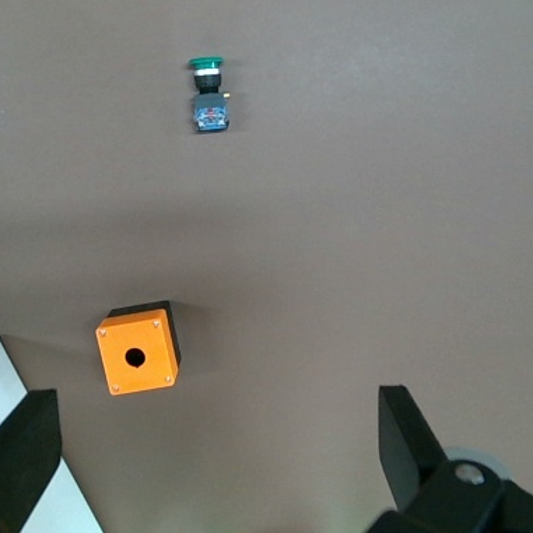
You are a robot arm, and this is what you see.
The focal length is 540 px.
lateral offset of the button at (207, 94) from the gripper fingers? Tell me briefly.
Roughly 4 cm to the left for the button at (207, 94).
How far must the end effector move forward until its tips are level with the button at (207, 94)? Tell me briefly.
It's 43 cm.
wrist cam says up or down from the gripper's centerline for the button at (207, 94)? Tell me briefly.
I'd say up.
